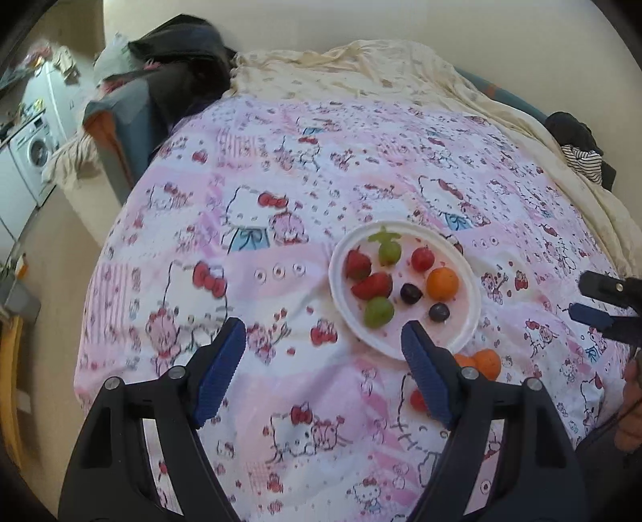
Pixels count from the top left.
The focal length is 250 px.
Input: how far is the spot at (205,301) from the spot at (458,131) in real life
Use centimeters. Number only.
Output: 83.4
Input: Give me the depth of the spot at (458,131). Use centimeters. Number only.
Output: 64.3
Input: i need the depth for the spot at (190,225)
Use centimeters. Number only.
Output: 28.3
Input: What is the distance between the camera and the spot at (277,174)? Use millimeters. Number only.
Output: 391
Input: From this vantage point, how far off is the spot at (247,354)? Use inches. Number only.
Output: 8.8
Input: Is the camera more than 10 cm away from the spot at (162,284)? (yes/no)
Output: Yes.
